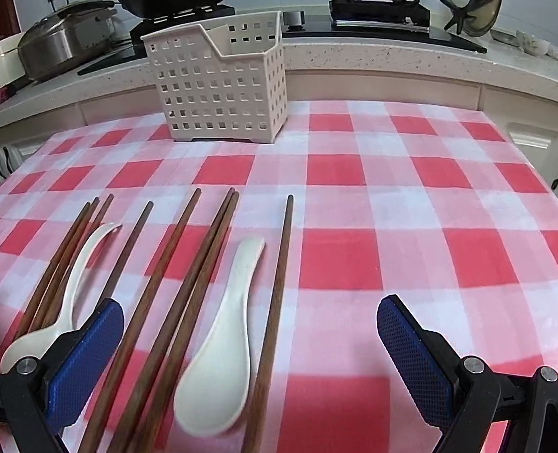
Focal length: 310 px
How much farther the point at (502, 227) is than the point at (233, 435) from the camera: 8.9 centimetres.
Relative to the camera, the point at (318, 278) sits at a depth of 20.1 centimetres.
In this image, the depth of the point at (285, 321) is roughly 17.8 centimetres.
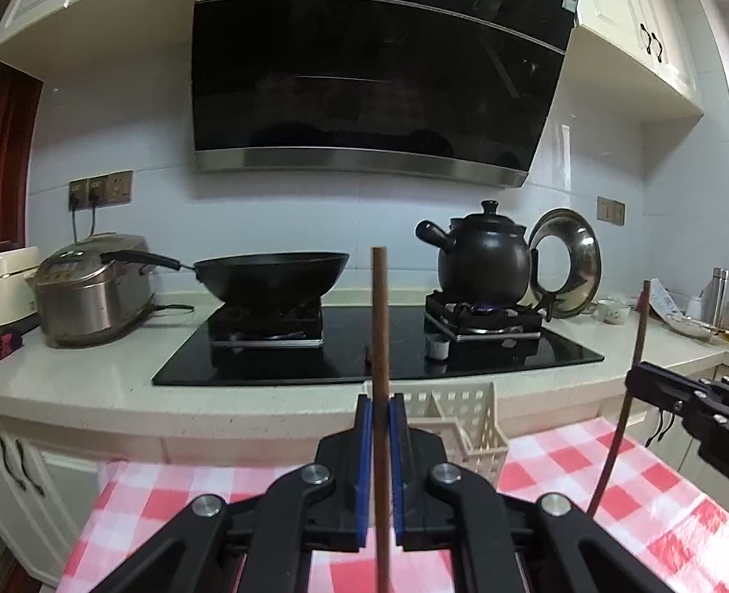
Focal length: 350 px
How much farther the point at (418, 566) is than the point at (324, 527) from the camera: 20.8 centimetres.
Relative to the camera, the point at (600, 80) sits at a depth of 83.8 centimetres.
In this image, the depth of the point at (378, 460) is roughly 11.3 centimetres.
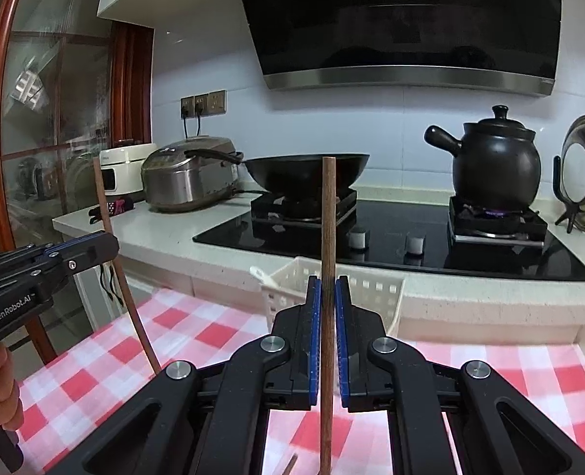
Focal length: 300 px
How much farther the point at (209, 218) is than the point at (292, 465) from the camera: 55.7 centimetres.
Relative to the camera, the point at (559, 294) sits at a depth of 30.6 centimetres.
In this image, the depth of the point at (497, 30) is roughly 48.9 centimetres.
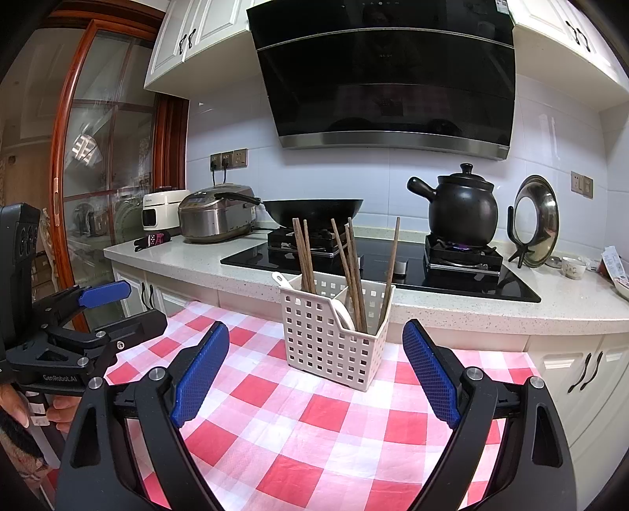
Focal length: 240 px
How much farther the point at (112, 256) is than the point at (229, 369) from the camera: 42.9 centimetres.
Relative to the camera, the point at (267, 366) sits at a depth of 37.6 centimetres.
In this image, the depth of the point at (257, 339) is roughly 45.7 centimetres.
